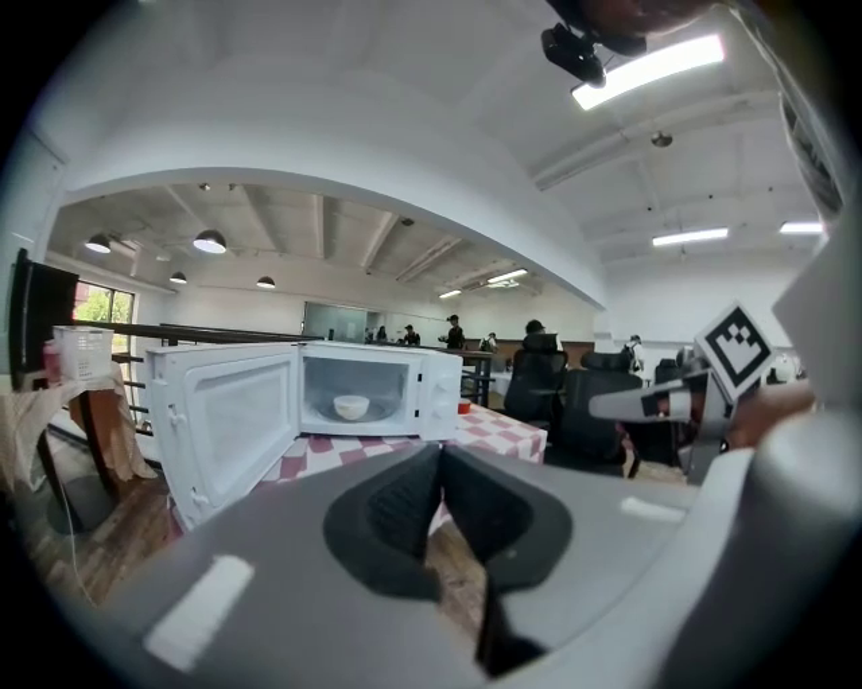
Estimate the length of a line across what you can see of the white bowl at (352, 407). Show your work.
Real size ≈ 9.3 cm
Endpoints: (334, 407), (368, 407)
Apparent size = 368 − 334 = 34 px
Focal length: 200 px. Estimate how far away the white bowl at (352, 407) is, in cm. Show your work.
Depth = focal length × real size / apparent size = 200 × 9.3 / 34 = 54.7 cm
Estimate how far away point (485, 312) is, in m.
6.30
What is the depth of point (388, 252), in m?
5.32
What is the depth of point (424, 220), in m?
1.68
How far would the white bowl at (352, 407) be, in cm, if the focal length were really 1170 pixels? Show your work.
Depth = focal length × real size / apparent size = 1170 × 9.3 / 34 = 320.0 cm
